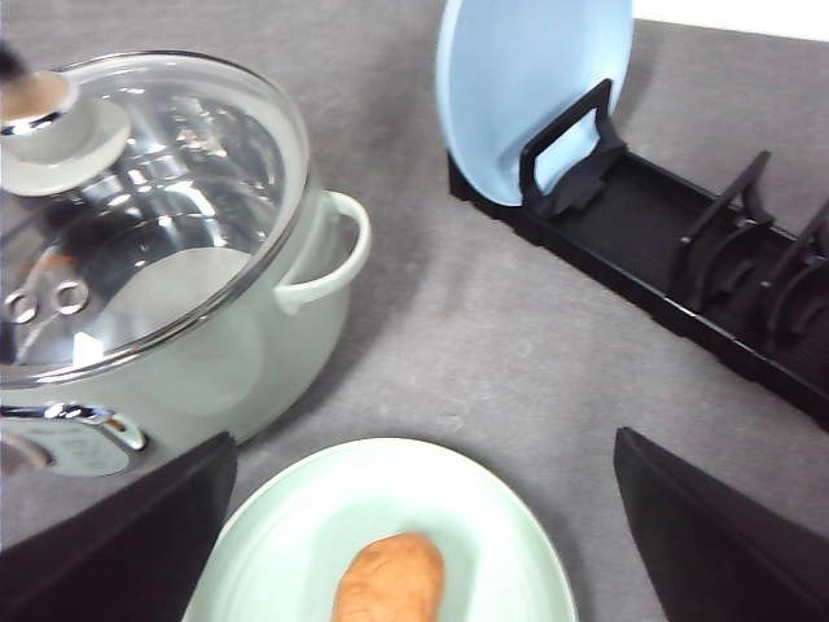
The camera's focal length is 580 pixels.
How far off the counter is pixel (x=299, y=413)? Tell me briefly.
Its height is 0.0 centimetres.
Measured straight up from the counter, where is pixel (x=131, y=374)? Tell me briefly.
Its height is 12.6 centimetres.
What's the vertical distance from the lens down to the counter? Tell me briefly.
The camera is at 35.7 centimetres.
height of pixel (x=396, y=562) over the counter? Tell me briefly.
Its height is 5.6 centimetres.
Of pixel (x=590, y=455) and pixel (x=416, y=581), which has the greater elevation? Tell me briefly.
It's pixel (x=416, y=581).
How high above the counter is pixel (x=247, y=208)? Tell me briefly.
It's 5.6 centimetres up.
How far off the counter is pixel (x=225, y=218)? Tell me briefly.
It's 4.4 centimetres up.
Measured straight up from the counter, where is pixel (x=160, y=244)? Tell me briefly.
It's 2.6 centimetres up.
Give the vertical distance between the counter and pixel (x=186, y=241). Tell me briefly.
Its height is 2.4 centimetres.
